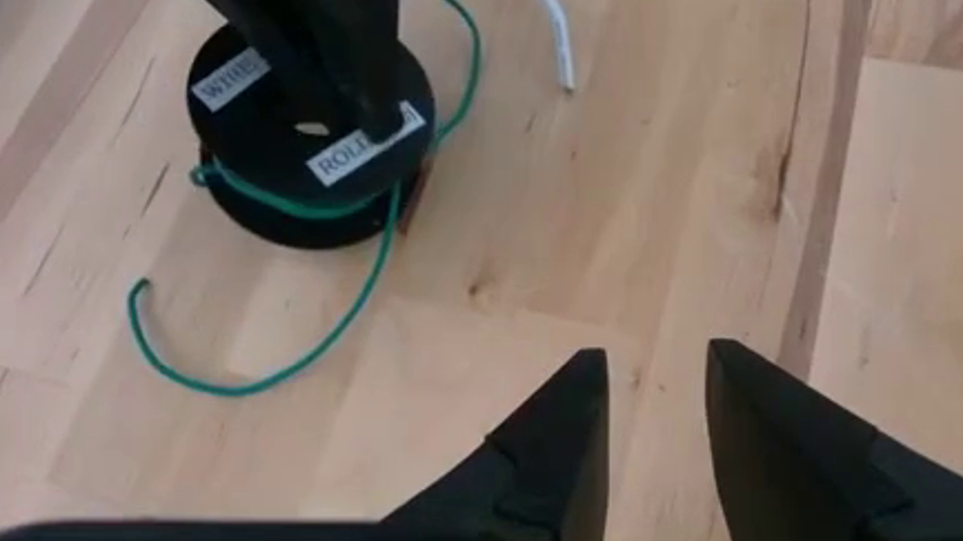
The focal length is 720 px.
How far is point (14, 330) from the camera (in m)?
0.238
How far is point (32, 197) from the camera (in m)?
0.258
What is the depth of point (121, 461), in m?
0.216
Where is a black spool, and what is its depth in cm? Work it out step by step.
Position in the image: (265, 145)
Edges: (197, 130), (425, 153)
Apparent size = √((425 - 197)² + (153 - 130)²) = 229 px
True size ≈ 6.2 cm
Distance from the camera = focal length × true size / apparent size = 720 × 6.2 / 229 = 19.5 cm
